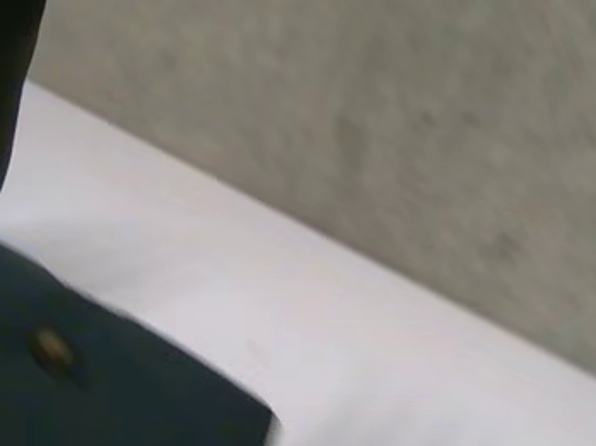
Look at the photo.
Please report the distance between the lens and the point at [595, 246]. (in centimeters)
Maybe 58.7cm.
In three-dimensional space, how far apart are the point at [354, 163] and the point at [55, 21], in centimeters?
43.4cm or so.
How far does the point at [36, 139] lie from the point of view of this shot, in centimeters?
Around 67.9cm.
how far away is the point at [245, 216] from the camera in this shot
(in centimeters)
Maybe 67.6cm.
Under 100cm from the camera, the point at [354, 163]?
yes
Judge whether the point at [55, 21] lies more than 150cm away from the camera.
no
